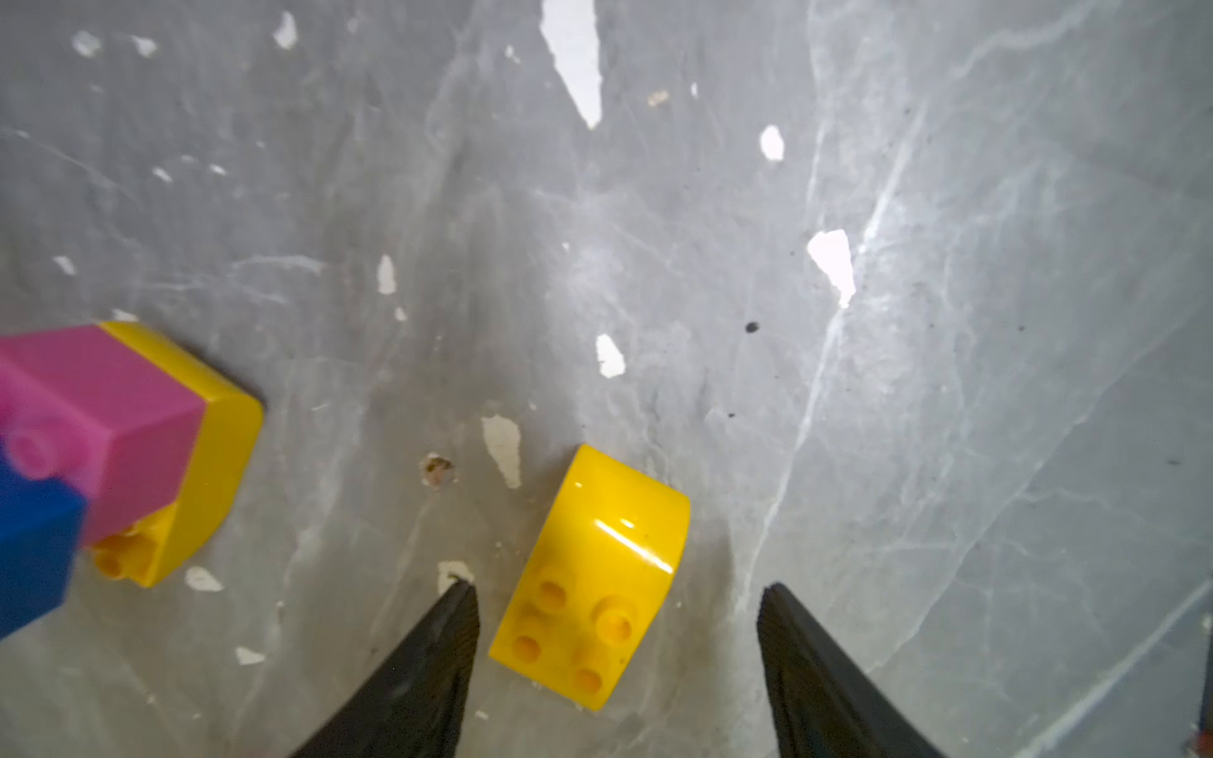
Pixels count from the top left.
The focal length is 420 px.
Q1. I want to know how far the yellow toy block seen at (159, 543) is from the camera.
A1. The yellow toy block seen at (159, 543) appears at a camera distance of 11.4 centimeters.

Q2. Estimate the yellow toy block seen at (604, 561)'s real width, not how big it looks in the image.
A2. The yellow toy block seen at (604, 561) has a width of 3.1 centimeters.

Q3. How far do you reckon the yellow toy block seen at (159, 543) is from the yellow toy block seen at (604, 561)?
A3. The yellow toy block seen at (159, 543) and the yellow toy block seen at (604, 561) sit about 12.1 centimeters from each other.

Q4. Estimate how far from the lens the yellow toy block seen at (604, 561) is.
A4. Measured from the camera, the yellow toy block seen at (604, 561) is 9.6 centimeters away.

